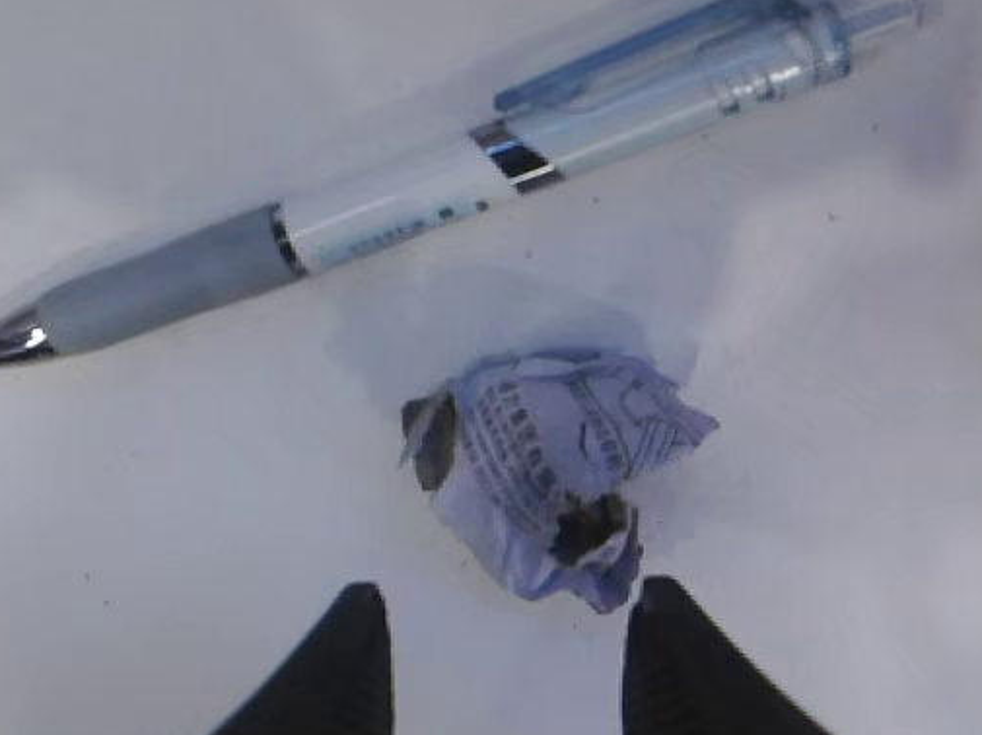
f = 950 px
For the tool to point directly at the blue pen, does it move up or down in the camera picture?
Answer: Up
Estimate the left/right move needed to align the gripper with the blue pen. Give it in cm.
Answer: Right by 3.6 centimeters
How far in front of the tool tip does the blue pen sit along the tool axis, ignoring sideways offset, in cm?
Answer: 4.1 centimeters
